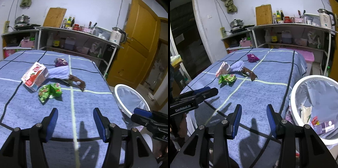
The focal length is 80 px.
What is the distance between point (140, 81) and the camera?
140.6cm

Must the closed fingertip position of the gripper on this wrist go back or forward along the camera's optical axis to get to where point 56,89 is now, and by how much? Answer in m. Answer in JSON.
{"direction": "forward", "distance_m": 0.050}

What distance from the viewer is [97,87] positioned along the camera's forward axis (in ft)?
0.994

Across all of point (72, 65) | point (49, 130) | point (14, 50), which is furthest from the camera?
point (14, 50)

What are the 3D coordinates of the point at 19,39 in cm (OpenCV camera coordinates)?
(-96.0, -71.7, 77.5)

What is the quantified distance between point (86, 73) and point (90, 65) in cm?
13.2

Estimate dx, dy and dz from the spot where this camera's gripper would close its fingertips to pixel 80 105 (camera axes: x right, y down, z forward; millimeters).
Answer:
(5, 14, 79)

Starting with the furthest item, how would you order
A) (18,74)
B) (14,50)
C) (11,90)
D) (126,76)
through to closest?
(126,76) → (14,50) → (18,74) → (11,90)

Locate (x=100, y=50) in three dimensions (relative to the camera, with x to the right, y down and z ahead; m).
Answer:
(0.280, -0.551, 1.202)

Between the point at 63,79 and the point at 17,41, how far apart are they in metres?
1.268

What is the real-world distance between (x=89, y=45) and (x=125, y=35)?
2.200ft

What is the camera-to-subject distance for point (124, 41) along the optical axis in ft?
2.899

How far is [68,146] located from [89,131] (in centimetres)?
5.6

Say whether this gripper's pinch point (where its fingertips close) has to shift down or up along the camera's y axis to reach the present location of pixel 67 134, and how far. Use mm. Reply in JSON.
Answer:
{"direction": "down", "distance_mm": 55}

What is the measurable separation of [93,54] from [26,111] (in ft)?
4.139

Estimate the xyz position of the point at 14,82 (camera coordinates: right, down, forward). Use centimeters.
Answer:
(-22.2, -1.1, 18.5)

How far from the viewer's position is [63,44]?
1146mm

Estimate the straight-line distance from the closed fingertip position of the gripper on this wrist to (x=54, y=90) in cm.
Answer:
8.0

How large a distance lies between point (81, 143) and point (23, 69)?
0.327 meters

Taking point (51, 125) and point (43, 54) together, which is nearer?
point (51, 125)

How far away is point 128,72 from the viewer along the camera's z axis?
1.284m

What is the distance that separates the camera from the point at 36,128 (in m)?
0.059

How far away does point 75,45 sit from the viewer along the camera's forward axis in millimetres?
1214

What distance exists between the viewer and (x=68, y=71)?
238 mm

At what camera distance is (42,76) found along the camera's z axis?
19.3 cm

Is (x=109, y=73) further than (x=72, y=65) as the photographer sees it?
Yes

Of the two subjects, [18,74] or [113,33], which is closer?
[18,74]
